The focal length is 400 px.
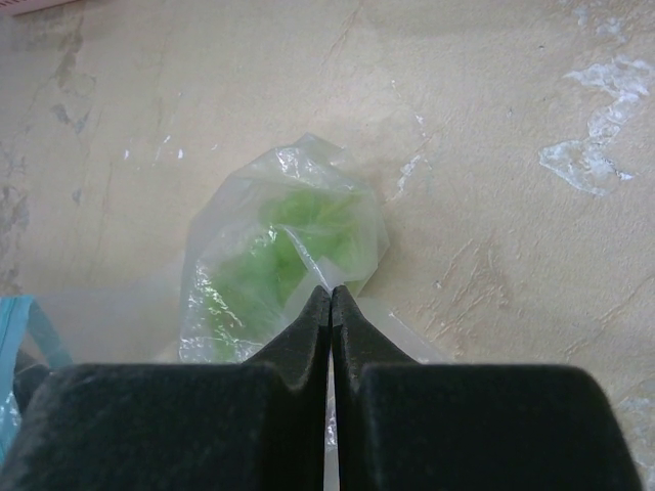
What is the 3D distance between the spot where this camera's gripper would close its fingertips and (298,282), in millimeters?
92

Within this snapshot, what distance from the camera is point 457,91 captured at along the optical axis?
207 mm

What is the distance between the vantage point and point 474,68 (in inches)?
7.98

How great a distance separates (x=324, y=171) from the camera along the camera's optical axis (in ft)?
0.751

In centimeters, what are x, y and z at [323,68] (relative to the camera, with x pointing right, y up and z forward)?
(-0.6, 11.3, 24.8)

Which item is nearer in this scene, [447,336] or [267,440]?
[267,440]

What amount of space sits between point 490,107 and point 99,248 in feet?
1.128

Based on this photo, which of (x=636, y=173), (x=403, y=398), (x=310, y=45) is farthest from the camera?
(x=310, y=45)

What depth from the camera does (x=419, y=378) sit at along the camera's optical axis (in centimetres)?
3.4

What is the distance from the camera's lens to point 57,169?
1.334 ft

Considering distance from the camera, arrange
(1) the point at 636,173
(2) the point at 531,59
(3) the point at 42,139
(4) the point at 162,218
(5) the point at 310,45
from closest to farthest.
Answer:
(1) the point at 636,173, (2) the point at 531,59, (5) the point at 310,45, (4) the point at 162,218, (3) the point at 42,139

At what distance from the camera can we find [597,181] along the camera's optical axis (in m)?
0.175

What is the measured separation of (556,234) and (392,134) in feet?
0.325

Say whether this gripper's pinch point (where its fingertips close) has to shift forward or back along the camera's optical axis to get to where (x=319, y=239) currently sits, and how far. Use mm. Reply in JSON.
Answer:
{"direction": "forward", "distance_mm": 78}

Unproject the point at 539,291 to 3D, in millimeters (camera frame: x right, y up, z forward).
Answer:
(95, -19, 185)

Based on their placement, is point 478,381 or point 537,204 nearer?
point 478,381

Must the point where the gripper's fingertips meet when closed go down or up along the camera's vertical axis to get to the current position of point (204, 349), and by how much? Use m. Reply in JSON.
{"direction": "down", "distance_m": 0.050}

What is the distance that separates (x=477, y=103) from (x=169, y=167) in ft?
0.773

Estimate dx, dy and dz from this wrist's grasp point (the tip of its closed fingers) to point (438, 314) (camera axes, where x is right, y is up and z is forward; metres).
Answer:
(0.055, -0.017, 0.059)

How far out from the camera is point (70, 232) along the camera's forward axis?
0.392 metres

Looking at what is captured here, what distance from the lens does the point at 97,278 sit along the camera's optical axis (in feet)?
1.202

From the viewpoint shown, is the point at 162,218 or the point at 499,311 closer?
the point at 499,311

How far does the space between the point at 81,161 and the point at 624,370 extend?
449 mm

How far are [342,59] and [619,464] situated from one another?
0.820 feet

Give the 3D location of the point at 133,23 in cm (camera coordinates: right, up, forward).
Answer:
(-17.7, 20.0, 34.9)

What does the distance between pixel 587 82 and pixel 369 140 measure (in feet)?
0.355

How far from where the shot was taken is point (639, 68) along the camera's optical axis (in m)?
0.168
